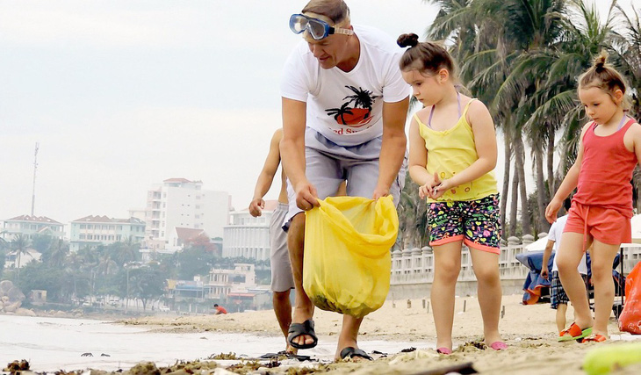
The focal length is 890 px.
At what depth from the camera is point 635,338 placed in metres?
5.81

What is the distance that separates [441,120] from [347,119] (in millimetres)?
523

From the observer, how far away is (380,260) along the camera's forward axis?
4.43 metres

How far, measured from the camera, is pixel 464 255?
108ft

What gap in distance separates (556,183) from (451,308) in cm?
2926

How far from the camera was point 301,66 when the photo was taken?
4.77m

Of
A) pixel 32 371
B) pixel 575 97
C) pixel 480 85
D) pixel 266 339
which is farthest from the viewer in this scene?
pixel 480 85

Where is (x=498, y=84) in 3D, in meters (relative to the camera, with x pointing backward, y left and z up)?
(-31.34, -6.29, 3.63)

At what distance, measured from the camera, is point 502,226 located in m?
39.9

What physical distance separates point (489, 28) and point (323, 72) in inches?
1186

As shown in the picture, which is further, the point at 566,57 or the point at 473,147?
the point at 566,57

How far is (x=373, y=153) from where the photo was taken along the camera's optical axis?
5113 millimetres

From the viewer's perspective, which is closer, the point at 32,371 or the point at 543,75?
the point at 32,371

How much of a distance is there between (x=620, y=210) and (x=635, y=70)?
70.9 ft

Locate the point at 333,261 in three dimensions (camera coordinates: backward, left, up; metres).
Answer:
(-4.34, -0.06, -0.36)

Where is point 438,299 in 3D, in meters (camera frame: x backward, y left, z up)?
(-4.75, -0.63, -0.60)

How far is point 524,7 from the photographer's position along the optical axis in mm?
30750

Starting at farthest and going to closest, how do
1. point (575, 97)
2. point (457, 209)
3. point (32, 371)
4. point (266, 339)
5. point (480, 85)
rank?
point (480, 85) → point (575, 97) → point (266, 339) → point (457, 209) → point (32, 371)

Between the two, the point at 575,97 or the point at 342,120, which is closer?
the point at 342,120

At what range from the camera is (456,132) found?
4.80 m

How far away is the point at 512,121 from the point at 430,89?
88.0 ft

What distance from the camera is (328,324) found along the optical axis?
19.2 m

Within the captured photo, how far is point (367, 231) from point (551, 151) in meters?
27.6
